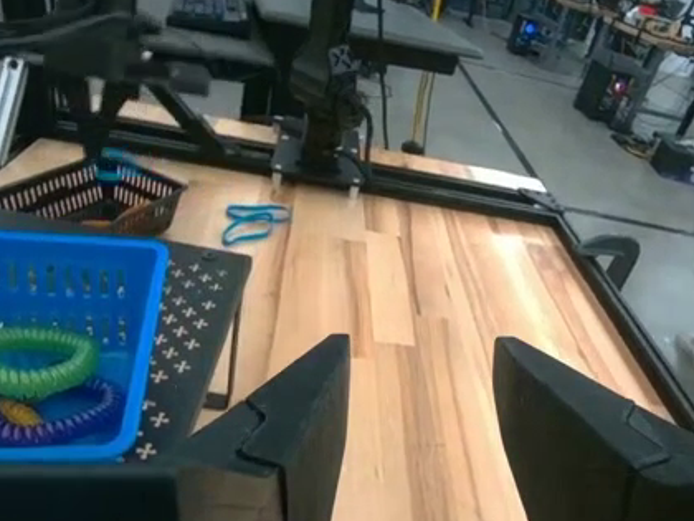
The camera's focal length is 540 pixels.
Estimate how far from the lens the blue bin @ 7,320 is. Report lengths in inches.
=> Approx. 9.5 in.
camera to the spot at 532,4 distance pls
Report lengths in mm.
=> Approx. 5407 mm.
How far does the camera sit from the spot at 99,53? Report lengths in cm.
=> Approx. 40.9 cm.
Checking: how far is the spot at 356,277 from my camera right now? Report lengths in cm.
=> Approx. 59.5 cm.
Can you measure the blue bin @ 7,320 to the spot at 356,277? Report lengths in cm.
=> Approx. 38.7 cm.
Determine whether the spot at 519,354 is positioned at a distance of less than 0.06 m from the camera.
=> No.
